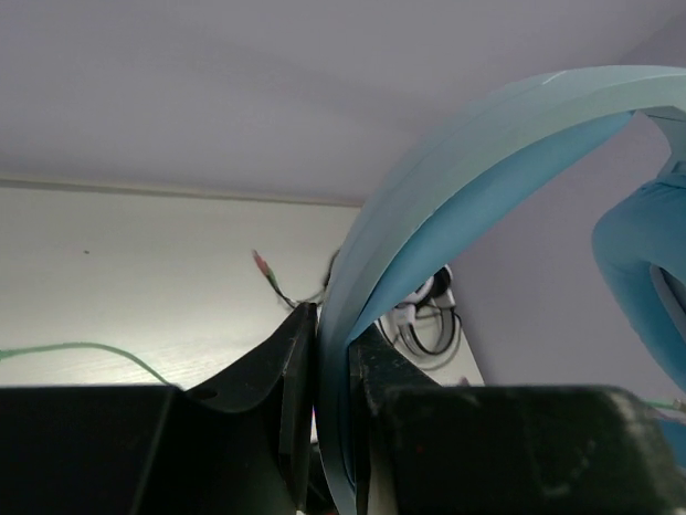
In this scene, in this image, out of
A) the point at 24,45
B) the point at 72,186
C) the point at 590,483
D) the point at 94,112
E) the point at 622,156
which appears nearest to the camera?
the point at 590,483

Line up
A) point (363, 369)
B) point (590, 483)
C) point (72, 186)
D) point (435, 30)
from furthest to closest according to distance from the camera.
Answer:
point (72, 186) > point (435, 30) > point (363, 369) > point (590, 483)

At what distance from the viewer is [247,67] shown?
20.35 inches

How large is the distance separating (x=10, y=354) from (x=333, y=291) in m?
0.512

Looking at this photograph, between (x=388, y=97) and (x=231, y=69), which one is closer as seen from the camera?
(x=231, y=69)

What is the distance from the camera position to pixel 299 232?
80.1cm

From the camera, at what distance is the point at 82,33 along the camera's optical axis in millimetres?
416

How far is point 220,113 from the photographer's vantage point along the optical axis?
570 mm

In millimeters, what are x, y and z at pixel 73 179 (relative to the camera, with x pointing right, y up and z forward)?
(-370, 107, 594)

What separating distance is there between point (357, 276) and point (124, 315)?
537mm

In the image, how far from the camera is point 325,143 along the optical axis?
0.704 m

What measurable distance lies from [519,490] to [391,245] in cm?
7.8

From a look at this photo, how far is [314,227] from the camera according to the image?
83.3cm

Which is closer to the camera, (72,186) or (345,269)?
(345,269)

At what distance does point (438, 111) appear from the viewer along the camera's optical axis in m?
0.720

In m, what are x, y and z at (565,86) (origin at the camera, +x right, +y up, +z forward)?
(0.053, 0.041, 0.102)

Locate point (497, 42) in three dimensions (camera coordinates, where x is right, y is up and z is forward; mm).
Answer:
(219, 304, 609)

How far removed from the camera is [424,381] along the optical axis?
82 millimetres

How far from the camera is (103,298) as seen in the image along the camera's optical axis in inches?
21.63

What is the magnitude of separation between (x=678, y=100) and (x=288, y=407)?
4.57 inches

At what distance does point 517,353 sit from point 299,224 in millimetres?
522

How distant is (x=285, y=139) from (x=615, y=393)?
2.188 ft

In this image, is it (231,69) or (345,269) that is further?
(231,69)
